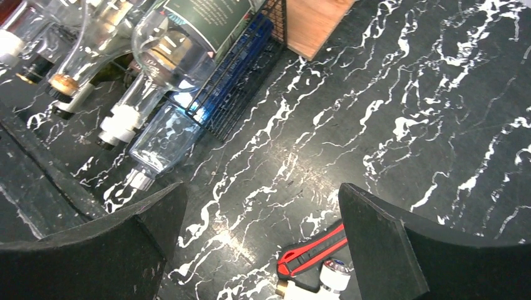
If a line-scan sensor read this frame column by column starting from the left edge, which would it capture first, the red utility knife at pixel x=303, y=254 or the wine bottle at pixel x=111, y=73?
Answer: the wine bottle
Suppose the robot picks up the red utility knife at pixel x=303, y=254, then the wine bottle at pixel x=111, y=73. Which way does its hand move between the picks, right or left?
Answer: left
